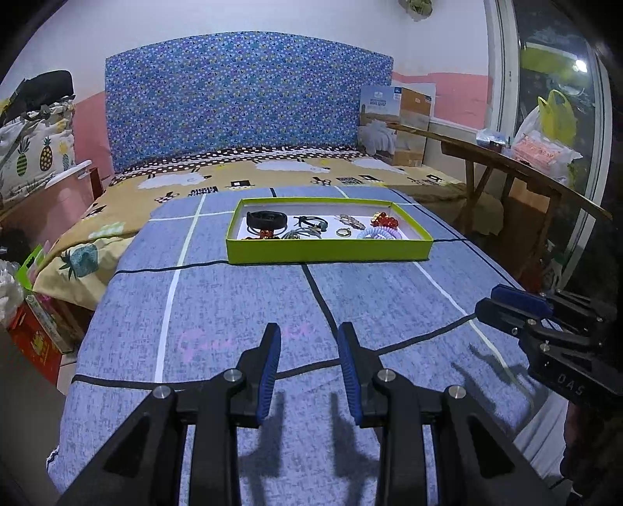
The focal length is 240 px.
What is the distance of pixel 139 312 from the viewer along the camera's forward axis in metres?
0.201

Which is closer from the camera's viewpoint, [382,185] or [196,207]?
[196,207]

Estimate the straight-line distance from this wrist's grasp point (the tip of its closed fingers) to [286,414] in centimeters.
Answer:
6.8

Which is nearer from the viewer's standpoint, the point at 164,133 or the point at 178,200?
the point at 178,200

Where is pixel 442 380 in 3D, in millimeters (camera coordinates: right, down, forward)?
(113, 95, 163)

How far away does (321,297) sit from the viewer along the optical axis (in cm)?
24.6

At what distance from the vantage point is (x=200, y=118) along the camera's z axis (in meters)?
1.116

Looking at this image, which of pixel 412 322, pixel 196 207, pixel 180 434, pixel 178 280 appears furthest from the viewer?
pixel 196 207

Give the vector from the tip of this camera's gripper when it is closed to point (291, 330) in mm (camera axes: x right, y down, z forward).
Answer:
(-14, 21, 78)

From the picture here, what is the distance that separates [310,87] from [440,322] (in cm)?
157.9

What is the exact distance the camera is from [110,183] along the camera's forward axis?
35.27 inches

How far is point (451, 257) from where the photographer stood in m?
0.331

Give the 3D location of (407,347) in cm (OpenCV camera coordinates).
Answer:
(9.0, 7.2, 19.4)

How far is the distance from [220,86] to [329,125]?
0.761 metres

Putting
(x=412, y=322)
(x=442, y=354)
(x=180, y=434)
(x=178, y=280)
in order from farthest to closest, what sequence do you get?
(x=178, y=280) > (x=412, y=322) > (x=442, y=354) > (x=180, y=434)

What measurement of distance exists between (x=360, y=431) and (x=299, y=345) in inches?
3.49

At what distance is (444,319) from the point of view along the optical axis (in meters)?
0.224

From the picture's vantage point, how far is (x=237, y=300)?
23.4 cm

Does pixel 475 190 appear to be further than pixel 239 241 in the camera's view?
Yes

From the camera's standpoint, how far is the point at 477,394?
0.480 feet

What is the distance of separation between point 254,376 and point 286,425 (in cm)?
8.8

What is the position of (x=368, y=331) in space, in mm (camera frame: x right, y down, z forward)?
(56, 58, 211)

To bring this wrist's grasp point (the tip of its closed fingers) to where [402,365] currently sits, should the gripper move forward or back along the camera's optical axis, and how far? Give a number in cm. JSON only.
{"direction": "forward", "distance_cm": 4.8}

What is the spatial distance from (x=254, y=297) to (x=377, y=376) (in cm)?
18.3

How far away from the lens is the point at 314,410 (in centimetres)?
14.6

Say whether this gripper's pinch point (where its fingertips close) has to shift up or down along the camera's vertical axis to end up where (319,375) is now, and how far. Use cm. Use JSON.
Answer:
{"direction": "down", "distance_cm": 4.7}

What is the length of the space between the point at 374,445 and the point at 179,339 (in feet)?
0.587
